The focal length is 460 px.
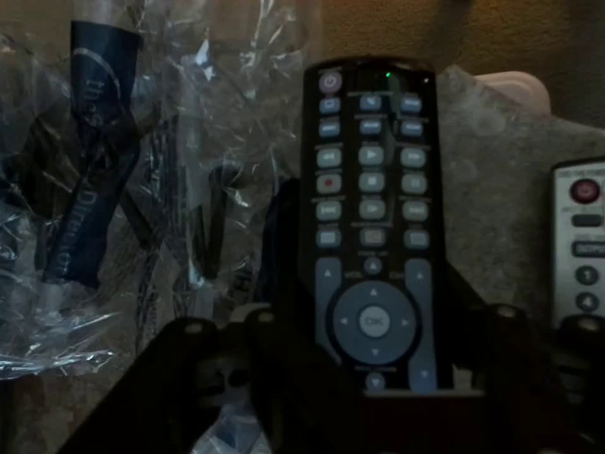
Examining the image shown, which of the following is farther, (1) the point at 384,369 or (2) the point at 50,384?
(2) the point at 50,384

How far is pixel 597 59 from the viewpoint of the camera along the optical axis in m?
0.65

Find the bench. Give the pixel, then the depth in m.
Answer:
(495,234), 0.186 m

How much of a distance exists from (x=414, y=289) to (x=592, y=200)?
7.6 cm

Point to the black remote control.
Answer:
(370,183)

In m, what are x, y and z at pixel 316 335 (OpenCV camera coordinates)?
(0.004, 0.033, 0.139)

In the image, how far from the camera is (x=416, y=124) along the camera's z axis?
0.501ft

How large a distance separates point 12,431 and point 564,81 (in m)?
0.73

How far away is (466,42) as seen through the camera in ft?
2.31

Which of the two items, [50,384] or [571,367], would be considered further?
[50,384]

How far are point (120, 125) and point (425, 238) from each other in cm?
13.5

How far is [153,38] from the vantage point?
18.9 cm

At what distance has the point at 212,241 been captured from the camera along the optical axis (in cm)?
18.8

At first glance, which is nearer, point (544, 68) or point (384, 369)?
point (384, 369)

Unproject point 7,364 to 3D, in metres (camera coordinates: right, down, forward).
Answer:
(-0.120, 0.056, 0.183)

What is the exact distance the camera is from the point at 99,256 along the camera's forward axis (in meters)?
0.20

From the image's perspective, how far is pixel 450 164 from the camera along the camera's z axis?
0.630ft

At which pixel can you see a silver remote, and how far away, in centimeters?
[599, 221], 16.3 centimeters

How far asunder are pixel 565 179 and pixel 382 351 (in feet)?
0.31

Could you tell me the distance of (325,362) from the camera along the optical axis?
0.10 meters
